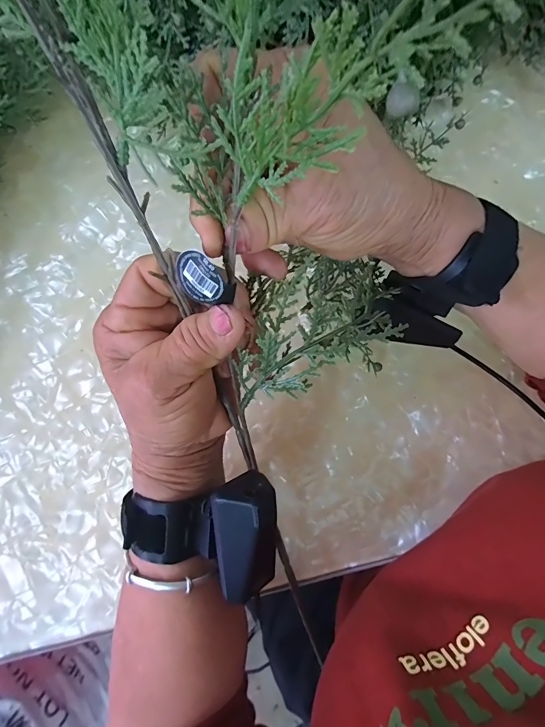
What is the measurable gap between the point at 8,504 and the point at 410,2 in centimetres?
48.5

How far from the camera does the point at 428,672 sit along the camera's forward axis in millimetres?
166

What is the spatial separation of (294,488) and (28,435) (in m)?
0.212

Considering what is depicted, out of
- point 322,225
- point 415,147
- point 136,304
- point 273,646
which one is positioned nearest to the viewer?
point 322,225

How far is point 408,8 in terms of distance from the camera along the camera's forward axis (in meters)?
0.268

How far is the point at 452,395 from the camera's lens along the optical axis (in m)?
0.284

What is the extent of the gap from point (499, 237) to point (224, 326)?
0.147 m

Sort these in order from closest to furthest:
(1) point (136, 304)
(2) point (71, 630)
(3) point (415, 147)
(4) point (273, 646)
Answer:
(1) point (136, 304), (2) point (71, 630), (3) point (415, 147), (4) point (273, 646)

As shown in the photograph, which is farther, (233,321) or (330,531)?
(330,531)

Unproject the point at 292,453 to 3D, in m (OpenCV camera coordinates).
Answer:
(0.015, 0.070, 0.278)

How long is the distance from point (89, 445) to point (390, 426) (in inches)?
9.32

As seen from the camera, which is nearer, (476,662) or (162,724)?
(476,662)

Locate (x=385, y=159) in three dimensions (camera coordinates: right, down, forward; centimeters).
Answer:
(4.6, -8.3, 14.4)

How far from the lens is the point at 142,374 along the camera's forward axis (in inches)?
6.41

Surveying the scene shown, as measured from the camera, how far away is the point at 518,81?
329 millimetres

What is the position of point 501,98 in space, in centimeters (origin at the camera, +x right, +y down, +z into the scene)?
(20.9, -24.2, 32.6)

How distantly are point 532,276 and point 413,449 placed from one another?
14.6 centimetres

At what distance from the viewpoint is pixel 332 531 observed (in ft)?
0.878

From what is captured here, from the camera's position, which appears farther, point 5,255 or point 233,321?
point 5,255

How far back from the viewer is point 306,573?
0.262m

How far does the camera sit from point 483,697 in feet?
0.492

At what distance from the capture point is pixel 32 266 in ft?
0.993

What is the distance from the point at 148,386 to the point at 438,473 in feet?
0.756
